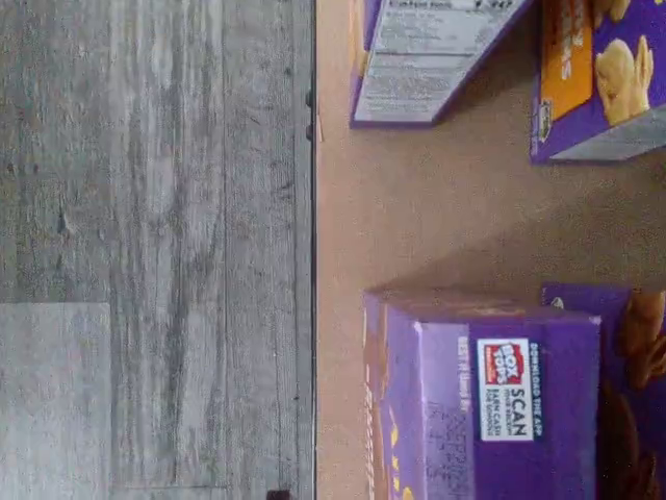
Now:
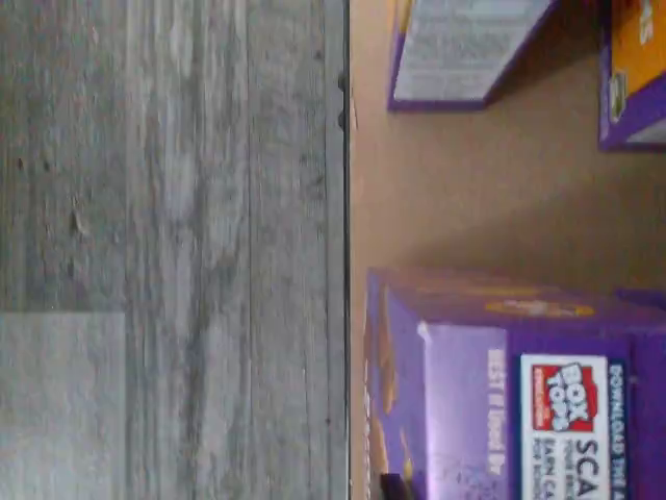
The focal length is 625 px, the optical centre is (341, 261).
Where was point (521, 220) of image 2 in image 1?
[463, 223]
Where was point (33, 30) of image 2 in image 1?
[23, 42]
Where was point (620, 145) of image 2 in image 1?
[547, 160]
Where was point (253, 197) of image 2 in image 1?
[228, 198]
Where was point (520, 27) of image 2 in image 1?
[459, 72]
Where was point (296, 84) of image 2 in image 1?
[267, 97]
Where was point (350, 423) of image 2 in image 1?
[316, 398]
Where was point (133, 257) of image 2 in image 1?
[118, 252]
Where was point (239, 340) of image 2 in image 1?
[216, 327]
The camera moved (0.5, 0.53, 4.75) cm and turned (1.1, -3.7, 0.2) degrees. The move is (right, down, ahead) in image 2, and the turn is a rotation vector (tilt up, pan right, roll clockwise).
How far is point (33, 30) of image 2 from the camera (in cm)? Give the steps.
Same point in image 1: (23, 42)
Lens distortion: small
With the camera's turn undone = (23, 42) rotated by (-1.1, 3.7, -0.2) degrees = (73, 63)
Shift in x = 73 − 33 = 40 px
Pixels from centre = 73 − 341 = -268 px
Depth = (focal length × move right − pixels from centre × move ahead) ÷ shift = (625 × 0.5 − (-268) × 4.75) ÷ 40 = (312.5 − (-1273)) ÷ 40 = 1585.5 ÷ 40 = 39.6 cm
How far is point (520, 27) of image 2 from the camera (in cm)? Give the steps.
Same point in image 1: (459, 72)
Lens distortion: small
With the camera's turn undone = (459, 72) rotated by (-1.1, 3.7, -0.2) degrees = (500, 82)
Shift in y = 82 − 27 = 55 px
Pixels from centre = 82 − 261 = -179 px
Depth = (focal length × move down − pixels from centre × move ahead) ÷ shift = (625 × 0.53 − (-179) × 4.75) ÷ 55 = (331.25 − (-850.25)) ÷ 55 = 1181.5 ÷ 55 = 21.5 cm
